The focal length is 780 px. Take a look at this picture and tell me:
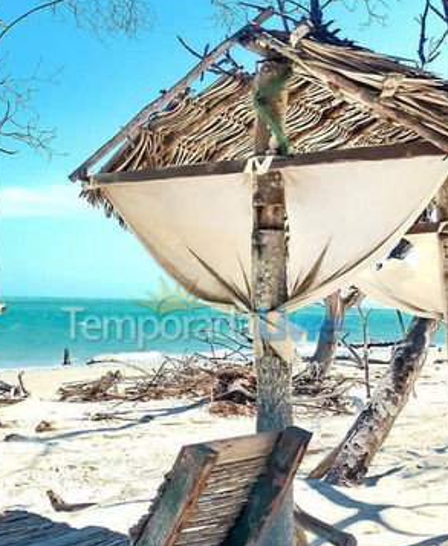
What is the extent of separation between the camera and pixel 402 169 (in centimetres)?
349

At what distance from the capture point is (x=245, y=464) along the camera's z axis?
2.81 metres

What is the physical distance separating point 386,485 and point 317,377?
16.4 feet

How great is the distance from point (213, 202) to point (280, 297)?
650mm

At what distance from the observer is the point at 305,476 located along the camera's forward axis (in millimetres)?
6866

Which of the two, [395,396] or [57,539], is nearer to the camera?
[57,539]

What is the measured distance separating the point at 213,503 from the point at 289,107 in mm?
2235

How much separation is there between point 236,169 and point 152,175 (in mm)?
456

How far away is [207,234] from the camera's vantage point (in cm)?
394

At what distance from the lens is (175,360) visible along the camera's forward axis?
14.1 meters

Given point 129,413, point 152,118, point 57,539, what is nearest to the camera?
point 57,539

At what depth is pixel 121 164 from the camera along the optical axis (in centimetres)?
406

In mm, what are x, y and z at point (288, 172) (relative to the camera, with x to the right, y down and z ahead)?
(295, -467, 3568)

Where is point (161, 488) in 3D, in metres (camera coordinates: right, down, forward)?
(-0.21, 0.73, 2.65)

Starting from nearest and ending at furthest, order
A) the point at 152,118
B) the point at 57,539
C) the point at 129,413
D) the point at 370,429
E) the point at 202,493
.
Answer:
the point at 202,493
the point at 57,539
the point at 152,118
the point at 370,429
the point at 129,413

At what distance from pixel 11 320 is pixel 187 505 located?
60.1 meters

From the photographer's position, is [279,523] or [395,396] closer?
[279,523]

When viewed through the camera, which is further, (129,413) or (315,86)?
(129,413)

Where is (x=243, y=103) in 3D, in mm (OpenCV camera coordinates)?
(103, -886, 4017)

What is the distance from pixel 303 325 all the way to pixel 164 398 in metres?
8.47

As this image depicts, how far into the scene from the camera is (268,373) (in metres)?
3.37

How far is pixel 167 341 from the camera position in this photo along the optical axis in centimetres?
3734

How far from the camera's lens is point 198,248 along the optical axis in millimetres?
3986
